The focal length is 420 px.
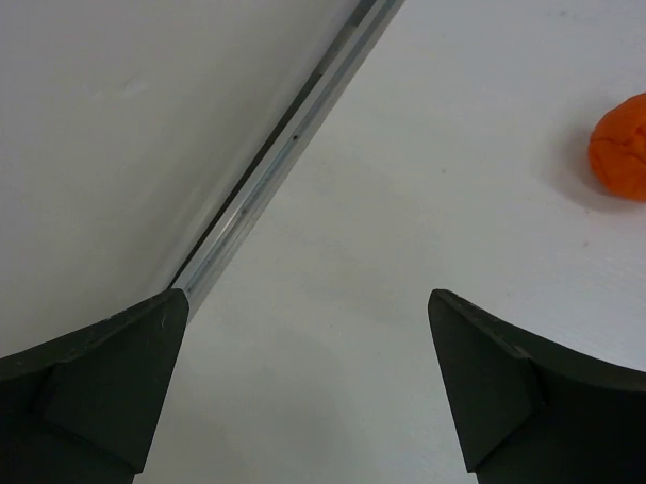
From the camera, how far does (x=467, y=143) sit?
30.5 cm

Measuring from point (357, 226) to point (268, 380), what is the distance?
0.119 m

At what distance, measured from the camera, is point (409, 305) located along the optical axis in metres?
0.268

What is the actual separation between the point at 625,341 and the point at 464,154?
15.6cm

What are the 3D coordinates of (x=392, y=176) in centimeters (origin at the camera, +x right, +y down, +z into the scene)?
(5.0, -4.8, 30.3)

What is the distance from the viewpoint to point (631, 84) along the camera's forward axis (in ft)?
1.003

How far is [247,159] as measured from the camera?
36.1 cm

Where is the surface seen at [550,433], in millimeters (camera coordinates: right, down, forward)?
(40, 34, 72)

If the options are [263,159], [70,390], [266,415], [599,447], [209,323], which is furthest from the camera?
[263,159]

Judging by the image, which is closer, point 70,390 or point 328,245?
point 70,390

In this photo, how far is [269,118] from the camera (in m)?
0.366

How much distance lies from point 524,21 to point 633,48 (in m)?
0.082

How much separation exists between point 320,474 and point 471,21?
0.358 m

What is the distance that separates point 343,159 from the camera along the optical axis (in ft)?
1.027

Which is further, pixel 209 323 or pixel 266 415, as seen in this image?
pixel 209 323

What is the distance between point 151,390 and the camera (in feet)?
0.396

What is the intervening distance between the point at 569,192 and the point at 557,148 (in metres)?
0.035

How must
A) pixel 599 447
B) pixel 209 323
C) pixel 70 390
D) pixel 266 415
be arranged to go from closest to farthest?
1. pixel 599 447
2. pixel 70 390
3. pixel 266 415
4. pixel 209 323

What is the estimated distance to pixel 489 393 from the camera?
0.319 ft

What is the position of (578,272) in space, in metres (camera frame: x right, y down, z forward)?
(0.162, 0.020, 0.262)

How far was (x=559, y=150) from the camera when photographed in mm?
294

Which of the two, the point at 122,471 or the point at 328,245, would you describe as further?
the point at 328,245

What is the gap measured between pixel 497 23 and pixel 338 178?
0.617ft
